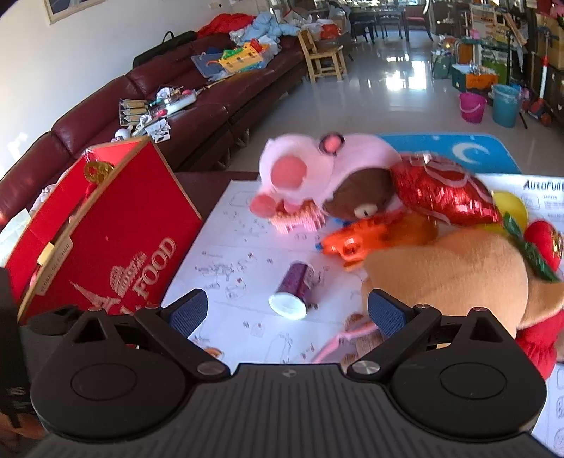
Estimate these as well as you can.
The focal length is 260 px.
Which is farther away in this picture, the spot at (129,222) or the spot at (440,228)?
the spot at (129,222)
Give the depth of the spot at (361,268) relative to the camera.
36.3 cm
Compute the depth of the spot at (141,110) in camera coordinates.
145.4 cm
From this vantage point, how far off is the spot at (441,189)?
22.7 cm
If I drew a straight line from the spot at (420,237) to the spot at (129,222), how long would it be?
41.4 cm
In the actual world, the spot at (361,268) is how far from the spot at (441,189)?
17.2 cm
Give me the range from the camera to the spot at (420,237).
29.3 cm
